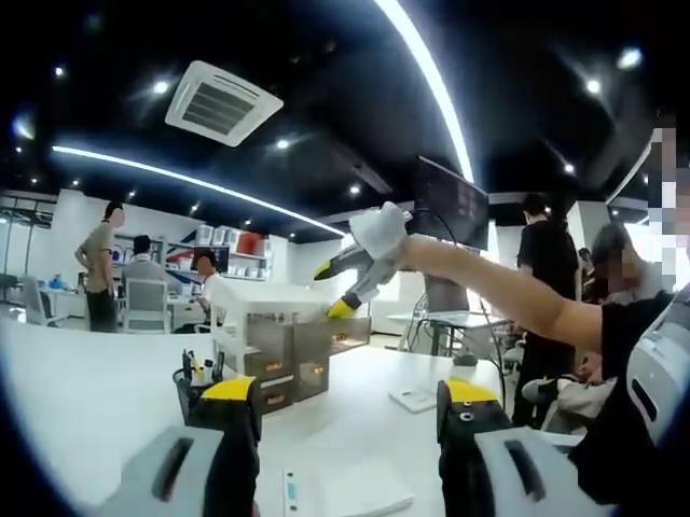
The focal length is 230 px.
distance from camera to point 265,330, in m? The camera is 0.361 meters from point 265,330.
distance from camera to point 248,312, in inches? It's roughly 13.3 inches from the lens.
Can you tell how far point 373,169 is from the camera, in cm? 331.4 centimeters from the camera.
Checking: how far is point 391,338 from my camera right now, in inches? 180.3 inches, roughly.
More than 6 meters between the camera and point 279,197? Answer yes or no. no
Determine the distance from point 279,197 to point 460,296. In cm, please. It's about 411.2 centimeters.
